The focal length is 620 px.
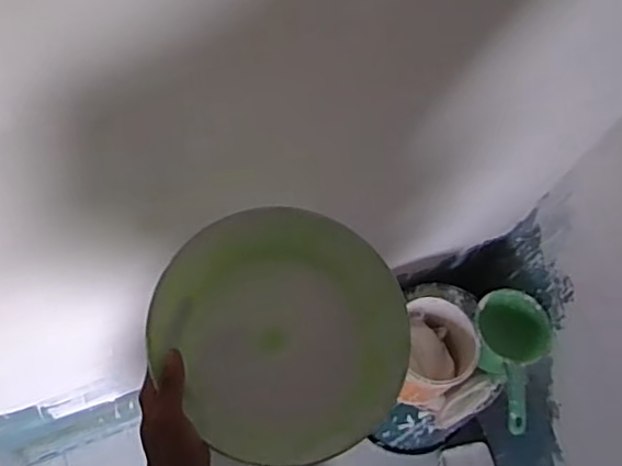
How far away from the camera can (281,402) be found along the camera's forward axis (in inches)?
20.80

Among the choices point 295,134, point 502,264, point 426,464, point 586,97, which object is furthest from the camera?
point 426,464

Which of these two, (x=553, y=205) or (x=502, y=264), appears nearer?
(x=553, y=205)

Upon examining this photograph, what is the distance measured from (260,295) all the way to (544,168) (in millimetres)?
701

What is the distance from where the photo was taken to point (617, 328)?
105.1 centimetres

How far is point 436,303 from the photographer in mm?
1156

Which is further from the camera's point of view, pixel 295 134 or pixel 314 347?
pixel 295 134

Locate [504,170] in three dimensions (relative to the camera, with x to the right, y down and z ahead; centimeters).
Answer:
(34.7, -11.3, 110.9)

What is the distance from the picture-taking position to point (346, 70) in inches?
29.94

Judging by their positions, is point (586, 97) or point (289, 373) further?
point (586, 97)

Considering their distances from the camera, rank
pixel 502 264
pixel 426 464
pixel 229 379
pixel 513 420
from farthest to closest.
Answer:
1. pixel 426 464
2. pixel 502 264
3. pixel 513 420
4. pixel 229 379

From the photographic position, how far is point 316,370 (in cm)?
54.2

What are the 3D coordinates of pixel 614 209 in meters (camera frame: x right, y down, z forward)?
(0.475, -0.036, 0.969)

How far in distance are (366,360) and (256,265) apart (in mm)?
127

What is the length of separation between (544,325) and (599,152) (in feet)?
1.27

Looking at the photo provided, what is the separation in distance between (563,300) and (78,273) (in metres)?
0.85

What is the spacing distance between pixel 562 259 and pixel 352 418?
75.8 cm

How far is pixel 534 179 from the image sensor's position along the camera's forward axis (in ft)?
3.61

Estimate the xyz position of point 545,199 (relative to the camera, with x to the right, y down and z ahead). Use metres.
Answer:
(0.437, -0.064, 1.152)

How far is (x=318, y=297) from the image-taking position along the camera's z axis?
1.824ft

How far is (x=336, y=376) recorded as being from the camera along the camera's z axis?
541 millimetres

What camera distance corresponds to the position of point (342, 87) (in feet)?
2.56

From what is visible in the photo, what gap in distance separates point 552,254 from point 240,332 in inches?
31.75
